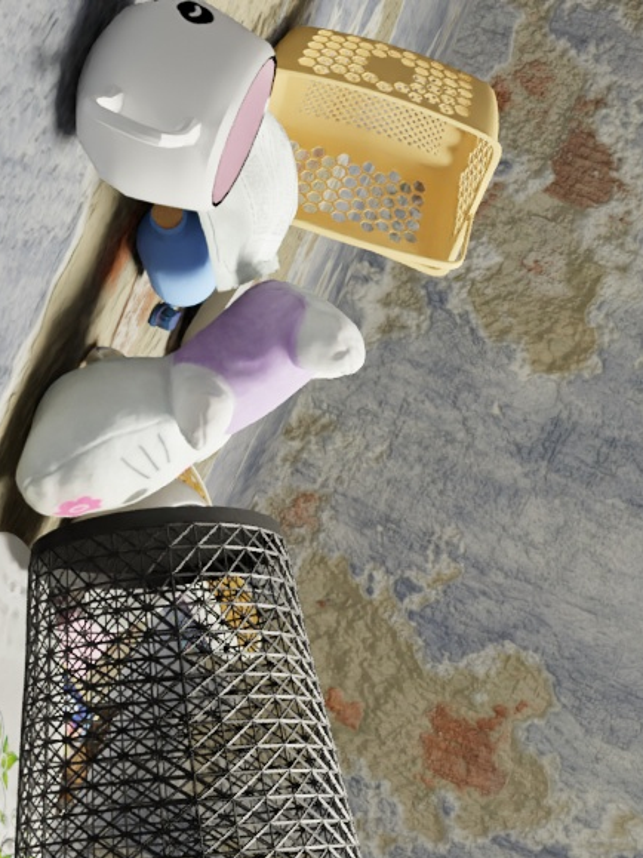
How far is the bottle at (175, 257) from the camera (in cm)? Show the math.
Edge pixels: (175, 209), (175, 308)
Actual size ≈ 6.1 cm
Apparent size = 308 - 209 = 99 px
Focal length ≈ 1360 px
Depth = focal length * actual size / apparent size = 1360 * 6.1 / 99 = 83.8 cm
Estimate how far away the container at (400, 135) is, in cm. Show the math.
Edge pixels: (271, 100), (491, 179)
Actual size ≈ 17.1 cm
Apparent size = sqrt((491 - 271)^2 + (179 - 100)^2) = 234 px
Depth = focal length * actual size / apparent size = 1360 * 17.1 / 234 = 99.4 cm
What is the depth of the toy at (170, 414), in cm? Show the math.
Edge pixels: (21, 494), (333, 304)
Actual size ≈ 21.3 cm
Apparent size = sqrt((333 - 21)^2 + (494 - 304)^2) = 365 px
Depth = focal length * actual size / apparent size = 1360 * 21.3 / 365 = 79.4 cm
